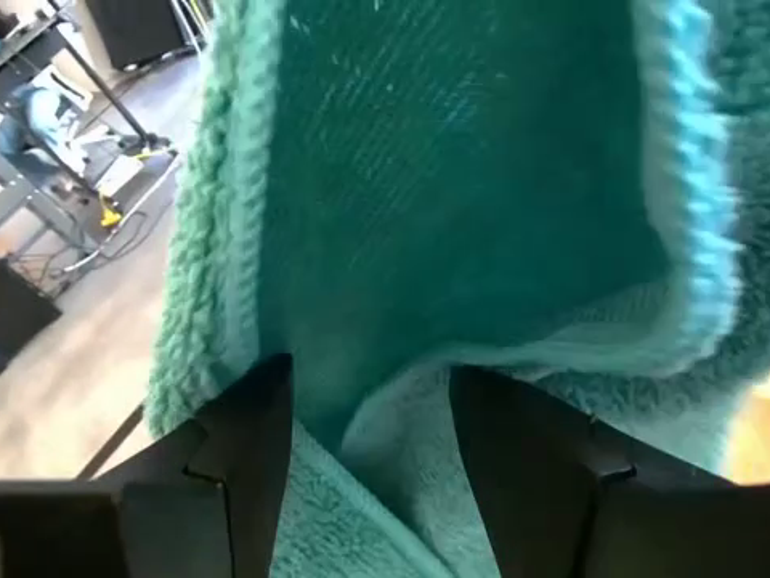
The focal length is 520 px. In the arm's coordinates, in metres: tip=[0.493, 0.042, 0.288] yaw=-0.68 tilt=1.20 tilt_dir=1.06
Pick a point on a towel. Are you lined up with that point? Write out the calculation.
Towel: at (502, 182)
Where the gripper would land if it went straight down: (368, 383)
Offset right in the image ≈ 0.037 m
Offset up in the image ≈ 0.021 m
Image right, in the arm's axes = (cos(yaw), sin(yaw)) = (cos(-0.68), sin(-0.68)) = (0.778, -0.629)
Image up, in the arm's axes = (-sin(yaw), cos(yaw)) = (0.629, 0.778)
Move = offset right × image right + offset up × image up = 0.037 × (0.778, -0.629) + 0.021 × (0.629, 0.778) = (0.042, -0.007) m
New position = tip + move = (0.493, 0.042) + (0.042, -0.007) = (0.535, 0.035) m
Distance to move = √(0.042² + (-0.007)²) = 0.043 m
Lined up (within 0.02 m)? 0.043 ≥ 0.02, so no
